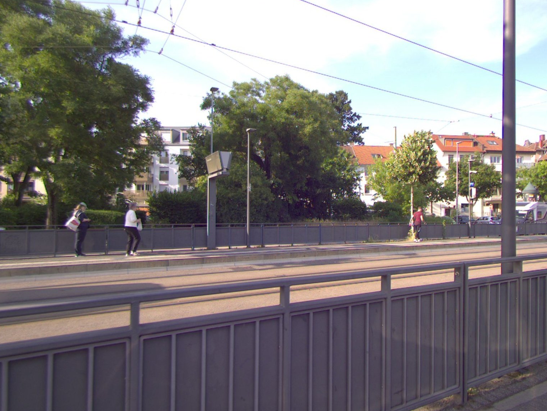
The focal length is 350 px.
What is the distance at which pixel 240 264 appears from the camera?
35.4 feet

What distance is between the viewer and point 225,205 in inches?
888

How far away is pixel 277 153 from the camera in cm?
3041

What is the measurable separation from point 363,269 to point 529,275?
392 cm

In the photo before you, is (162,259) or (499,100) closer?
(499,100)

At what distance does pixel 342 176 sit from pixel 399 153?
19836mm

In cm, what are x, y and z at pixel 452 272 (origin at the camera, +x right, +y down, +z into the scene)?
(475, 172, 911)

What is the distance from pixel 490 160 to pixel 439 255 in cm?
4920

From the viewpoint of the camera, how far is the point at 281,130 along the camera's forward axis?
2291 centimetres

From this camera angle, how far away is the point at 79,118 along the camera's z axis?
55.7 ft

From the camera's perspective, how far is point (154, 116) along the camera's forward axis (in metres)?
19.7

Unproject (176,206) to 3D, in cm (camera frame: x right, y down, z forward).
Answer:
(-605, 3, 2253)

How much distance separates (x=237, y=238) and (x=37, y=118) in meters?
11.1

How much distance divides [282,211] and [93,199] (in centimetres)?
1573

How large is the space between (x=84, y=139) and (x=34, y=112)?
9.05 ft

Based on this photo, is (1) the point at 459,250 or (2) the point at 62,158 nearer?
(1) the point at 459,250

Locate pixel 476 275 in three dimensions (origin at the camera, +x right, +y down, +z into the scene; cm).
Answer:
(525, 173, 884)

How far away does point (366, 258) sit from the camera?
1196 centimetres

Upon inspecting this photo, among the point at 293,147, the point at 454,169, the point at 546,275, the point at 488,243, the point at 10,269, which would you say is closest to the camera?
the point at 546,275

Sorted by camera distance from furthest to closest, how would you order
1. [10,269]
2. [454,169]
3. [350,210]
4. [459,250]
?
1. [454,169]
2. [350,210]
3. [459,250]
4. [10,269]

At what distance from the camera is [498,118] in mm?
2861

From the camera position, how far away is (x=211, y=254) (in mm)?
10856

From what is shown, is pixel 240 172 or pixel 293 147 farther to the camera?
pixel 293 147
